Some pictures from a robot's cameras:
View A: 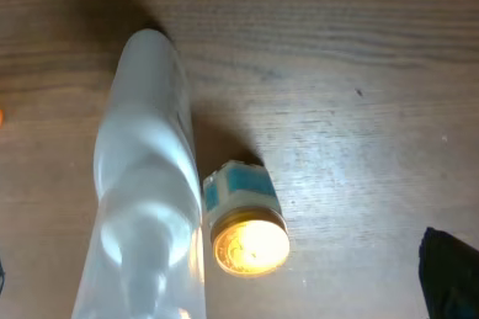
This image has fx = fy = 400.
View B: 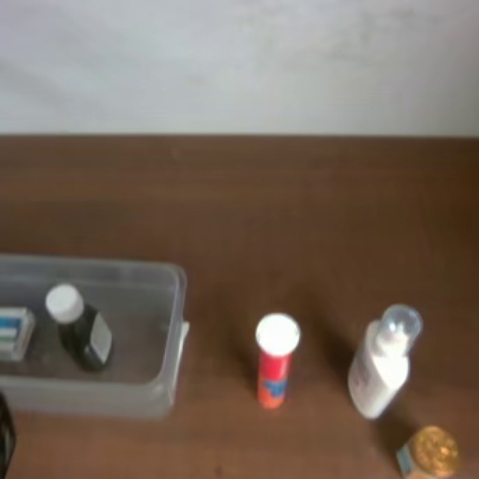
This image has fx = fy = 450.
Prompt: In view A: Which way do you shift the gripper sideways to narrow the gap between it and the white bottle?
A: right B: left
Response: B

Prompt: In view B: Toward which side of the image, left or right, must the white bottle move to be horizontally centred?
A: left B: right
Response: A

